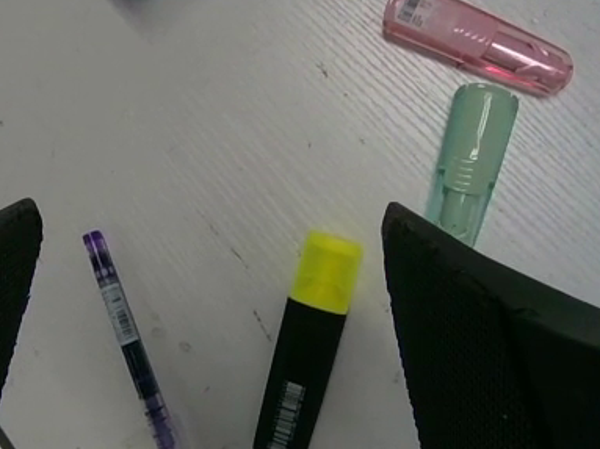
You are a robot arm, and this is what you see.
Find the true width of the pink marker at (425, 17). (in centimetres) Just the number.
2.6

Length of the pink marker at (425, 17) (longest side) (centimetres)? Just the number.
8.4

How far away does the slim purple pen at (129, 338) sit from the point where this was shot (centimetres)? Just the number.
30.2

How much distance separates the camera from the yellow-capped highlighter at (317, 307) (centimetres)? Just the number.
27.3

